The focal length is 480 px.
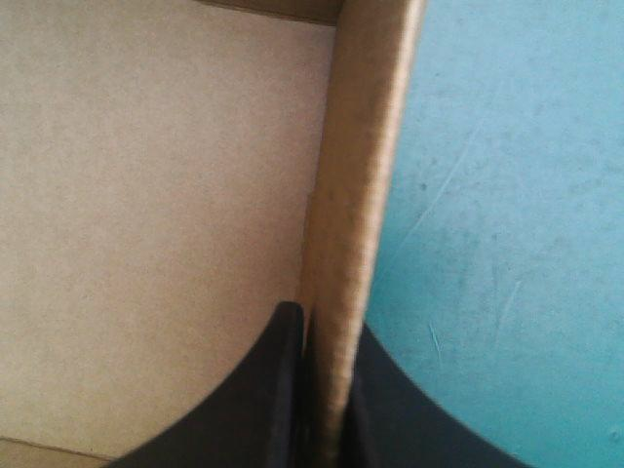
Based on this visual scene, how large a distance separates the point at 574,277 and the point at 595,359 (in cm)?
3.0

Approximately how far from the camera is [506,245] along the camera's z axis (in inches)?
6.58

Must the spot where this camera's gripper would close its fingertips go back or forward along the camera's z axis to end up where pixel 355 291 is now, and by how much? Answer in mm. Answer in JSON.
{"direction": "back", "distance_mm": 38}

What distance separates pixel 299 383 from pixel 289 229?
7.8 centimetres

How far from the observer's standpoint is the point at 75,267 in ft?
0.579

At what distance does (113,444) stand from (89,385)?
0.081ft

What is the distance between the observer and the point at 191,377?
7.06 inches

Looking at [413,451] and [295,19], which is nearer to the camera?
[413,451]

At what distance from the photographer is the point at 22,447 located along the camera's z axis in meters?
0.188

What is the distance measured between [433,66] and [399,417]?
0.402ft

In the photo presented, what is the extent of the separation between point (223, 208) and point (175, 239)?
21 millimetres

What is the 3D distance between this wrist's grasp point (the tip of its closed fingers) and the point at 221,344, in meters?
0.066

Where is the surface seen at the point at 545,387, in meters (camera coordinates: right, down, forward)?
(0.083, 0.062, 0.172)

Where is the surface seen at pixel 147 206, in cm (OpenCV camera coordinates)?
(-5.8, -0.2, 17.2)

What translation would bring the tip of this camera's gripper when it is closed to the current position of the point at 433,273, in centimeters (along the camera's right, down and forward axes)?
(4.2, -1.0, 4.8)

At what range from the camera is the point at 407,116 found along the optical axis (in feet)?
0.540

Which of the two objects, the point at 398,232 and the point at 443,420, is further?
the point at 398,232

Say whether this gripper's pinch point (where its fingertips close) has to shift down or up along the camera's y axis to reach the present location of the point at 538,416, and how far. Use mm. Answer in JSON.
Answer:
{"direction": "down", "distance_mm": 41}

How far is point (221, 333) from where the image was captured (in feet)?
0.579

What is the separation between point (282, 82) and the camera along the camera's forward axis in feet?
0.534

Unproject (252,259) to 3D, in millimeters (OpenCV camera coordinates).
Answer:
(-21, 17, 172)

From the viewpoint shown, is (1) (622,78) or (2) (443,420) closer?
(2) (443,420)

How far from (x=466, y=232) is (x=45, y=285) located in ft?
0.502

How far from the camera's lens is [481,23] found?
0.520ft

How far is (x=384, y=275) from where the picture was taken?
0.172 meters
